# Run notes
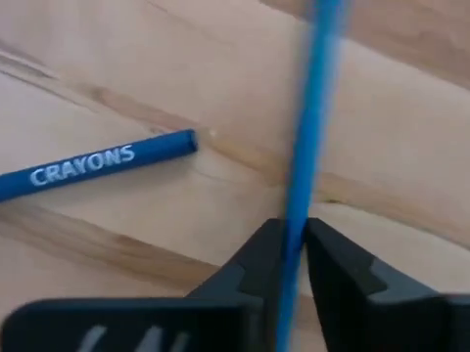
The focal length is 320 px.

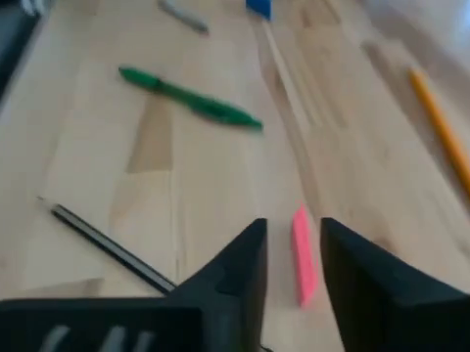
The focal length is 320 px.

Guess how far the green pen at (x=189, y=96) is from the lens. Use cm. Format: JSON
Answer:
{"value_cm": 25}
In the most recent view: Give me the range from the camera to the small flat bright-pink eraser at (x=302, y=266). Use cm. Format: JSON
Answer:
{"value_cm": 17}
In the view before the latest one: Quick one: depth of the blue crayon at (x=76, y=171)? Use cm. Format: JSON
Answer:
{"value_cm": 10}
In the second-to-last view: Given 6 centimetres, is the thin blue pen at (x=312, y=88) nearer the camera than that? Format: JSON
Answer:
{"value": false}
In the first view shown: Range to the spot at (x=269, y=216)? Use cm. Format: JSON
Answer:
{"value_cm": 11}
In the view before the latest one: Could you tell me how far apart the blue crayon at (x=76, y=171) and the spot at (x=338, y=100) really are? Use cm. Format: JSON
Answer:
{"value_cm": 9}
